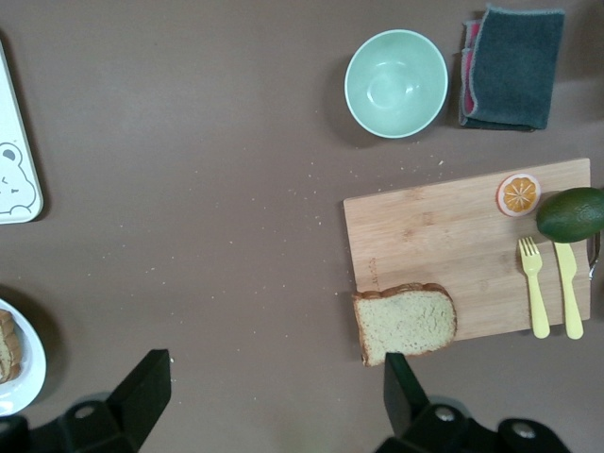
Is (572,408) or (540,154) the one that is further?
(572,408)

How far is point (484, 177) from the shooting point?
0.487m

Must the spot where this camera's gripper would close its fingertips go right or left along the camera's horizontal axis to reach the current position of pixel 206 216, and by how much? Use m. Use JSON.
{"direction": "left", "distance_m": 0.130}

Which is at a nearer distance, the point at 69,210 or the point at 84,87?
the point at 84,87

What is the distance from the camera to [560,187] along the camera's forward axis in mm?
483

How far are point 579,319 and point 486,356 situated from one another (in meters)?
0.139

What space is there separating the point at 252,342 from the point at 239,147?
11.67 inches

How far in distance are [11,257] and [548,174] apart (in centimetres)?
78.0

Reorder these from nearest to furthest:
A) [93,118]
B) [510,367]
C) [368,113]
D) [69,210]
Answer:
1. [368,113]
2. [93,118]
3. [69,210]
4. [510,367]

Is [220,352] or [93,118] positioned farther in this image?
[220,352]

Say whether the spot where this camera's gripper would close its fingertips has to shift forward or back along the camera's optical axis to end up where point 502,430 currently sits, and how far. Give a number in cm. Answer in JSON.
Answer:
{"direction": "back", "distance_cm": 6.8}

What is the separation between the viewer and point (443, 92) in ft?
1.392

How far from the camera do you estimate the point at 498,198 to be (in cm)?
48.8

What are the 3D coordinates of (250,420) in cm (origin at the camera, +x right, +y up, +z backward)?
(-8.9, -32.0, -60.3)

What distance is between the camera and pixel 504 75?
44.7 centimetres

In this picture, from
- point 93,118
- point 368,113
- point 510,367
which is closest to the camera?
point 368,113

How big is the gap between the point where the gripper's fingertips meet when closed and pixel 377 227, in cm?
36.5

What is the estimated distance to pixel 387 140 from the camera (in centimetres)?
49.2

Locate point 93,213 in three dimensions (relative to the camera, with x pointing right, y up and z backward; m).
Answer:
(-0.307, 0.021, -0.528)

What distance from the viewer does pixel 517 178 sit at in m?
0.481

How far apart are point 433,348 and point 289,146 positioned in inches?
13.97

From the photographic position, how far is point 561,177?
48.1cm

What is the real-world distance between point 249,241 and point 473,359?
390mm

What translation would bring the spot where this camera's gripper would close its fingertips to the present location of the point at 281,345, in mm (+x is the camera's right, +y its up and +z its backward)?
(-25, -124, -405)

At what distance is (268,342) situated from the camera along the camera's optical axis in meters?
0.568

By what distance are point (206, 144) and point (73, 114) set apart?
18.7 cm

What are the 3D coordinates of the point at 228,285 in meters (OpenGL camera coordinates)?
(-0.113, -0.086, -0.548)
